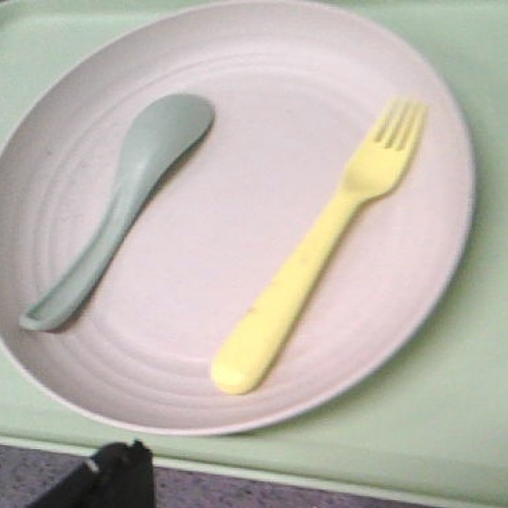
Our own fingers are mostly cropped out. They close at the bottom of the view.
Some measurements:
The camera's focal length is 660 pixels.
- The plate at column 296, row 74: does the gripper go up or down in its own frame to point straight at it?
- Move up.
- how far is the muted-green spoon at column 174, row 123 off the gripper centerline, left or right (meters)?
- That's 0.080 meters left.
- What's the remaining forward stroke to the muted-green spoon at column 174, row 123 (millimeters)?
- About 246 millimeters, forward only.
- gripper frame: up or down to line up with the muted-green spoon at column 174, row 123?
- Go up.
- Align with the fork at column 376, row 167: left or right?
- The answer is right.
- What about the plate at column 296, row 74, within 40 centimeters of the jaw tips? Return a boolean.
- True
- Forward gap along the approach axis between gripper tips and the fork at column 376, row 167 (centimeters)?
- Still 22.1 centimeters.
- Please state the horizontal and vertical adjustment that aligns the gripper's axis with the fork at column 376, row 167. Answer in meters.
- It's 0.021 meters right and 0.022 meters up in the gripper's frame.
